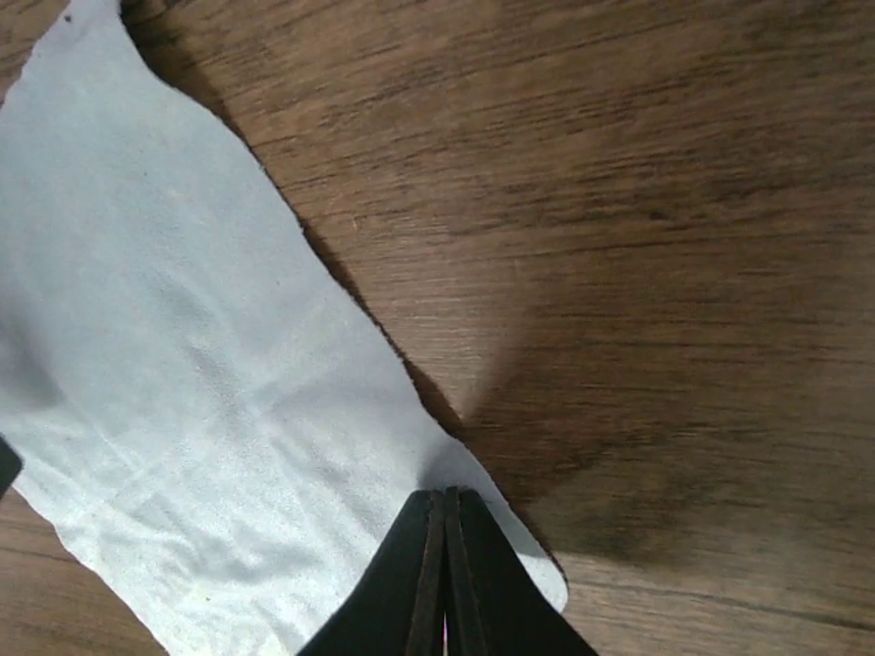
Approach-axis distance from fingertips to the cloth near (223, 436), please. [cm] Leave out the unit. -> 1.8
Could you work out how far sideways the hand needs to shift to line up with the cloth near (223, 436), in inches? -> left: 1.8
